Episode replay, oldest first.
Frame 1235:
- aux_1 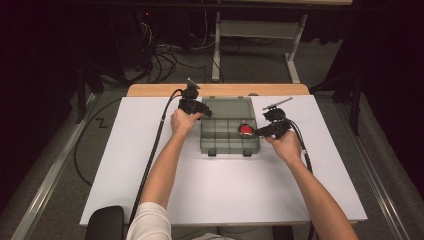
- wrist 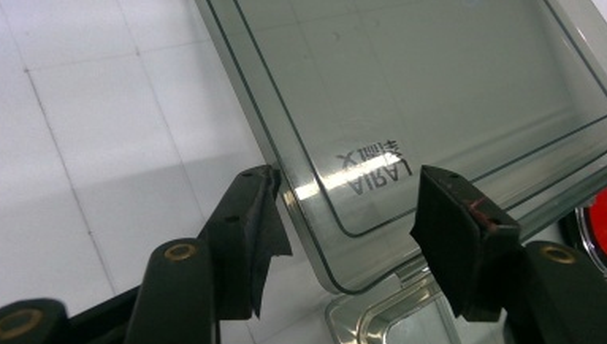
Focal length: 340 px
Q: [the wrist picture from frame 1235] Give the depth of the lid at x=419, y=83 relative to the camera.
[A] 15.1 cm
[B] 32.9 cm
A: A
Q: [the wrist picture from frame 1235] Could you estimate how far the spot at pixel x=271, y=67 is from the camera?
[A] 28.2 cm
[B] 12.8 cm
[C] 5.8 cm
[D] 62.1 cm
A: B
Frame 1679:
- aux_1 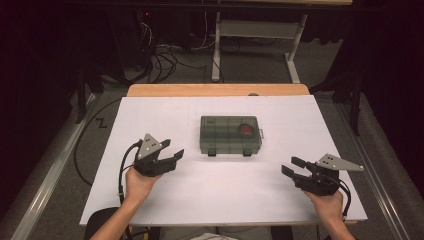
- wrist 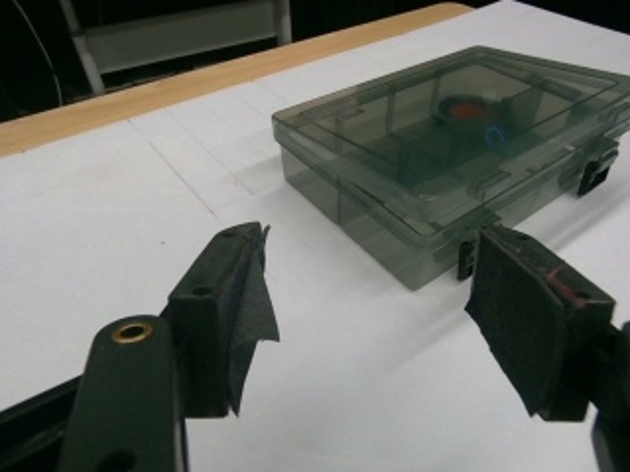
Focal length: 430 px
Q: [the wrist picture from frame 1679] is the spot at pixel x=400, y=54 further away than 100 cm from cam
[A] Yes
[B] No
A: B
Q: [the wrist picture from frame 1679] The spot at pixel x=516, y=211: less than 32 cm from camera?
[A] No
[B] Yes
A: B
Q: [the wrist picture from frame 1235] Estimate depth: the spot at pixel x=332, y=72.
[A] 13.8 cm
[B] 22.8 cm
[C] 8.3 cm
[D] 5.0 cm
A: A
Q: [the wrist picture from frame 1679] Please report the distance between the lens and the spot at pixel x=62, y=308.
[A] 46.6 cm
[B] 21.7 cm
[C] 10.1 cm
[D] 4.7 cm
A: B
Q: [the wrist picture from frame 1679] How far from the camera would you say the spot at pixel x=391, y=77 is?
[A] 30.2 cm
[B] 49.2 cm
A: A
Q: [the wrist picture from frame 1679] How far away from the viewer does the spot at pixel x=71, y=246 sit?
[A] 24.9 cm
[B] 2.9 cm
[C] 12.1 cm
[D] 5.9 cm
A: A
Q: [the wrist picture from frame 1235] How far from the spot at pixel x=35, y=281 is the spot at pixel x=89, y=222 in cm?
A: 1.9 cm
